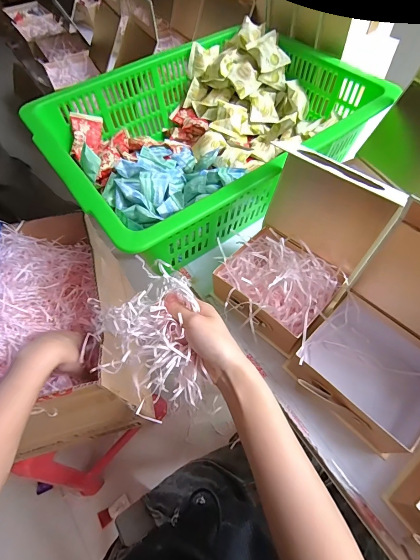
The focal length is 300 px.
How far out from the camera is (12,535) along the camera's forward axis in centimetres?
81.9

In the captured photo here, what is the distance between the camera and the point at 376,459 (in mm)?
321

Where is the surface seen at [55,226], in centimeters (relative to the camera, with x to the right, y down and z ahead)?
(-27.6, -9.6, 53.6)

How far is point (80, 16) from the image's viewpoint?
0.895m

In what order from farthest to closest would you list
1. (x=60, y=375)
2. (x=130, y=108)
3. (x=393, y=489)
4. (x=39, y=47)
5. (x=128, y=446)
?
(x=128, y=446), (x=39, y=47), (x=130, y=108), (x=60, y=375), (x=393, y=489)

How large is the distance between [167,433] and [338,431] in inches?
29.00

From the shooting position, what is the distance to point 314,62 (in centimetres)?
53.5

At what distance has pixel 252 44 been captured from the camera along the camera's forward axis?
55.6 cm

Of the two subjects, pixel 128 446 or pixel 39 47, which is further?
pixel 128 446

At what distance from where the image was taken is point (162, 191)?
427mm

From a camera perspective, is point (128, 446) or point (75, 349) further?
point (128, 446)

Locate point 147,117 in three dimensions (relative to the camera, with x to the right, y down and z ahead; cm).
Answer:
(-12.3, -31.8, 58.7)

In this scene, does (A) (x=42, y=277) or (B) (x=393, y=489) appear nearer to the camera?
(B) (x=393, y=489)

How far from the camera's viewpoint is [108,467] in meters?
0.907

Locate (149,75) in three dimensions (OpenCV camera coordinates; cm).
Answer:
(-11.1, -37.4, 54.8)

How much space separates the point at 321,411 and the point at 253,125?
1.612 ft

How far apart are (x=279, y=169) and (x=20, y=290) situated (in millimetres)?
405

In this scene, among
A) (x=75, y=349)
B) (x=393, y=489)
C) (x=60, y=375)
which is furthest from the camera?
(x=60, y=375)

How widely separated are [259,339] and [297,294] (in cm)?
7.6

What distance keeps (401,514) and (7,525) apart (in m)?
1.016

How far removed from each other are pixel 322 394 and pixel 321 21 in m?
0.603

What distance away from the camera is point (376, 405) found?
0.346m

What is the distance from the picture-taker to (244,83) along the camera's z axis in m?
0.549
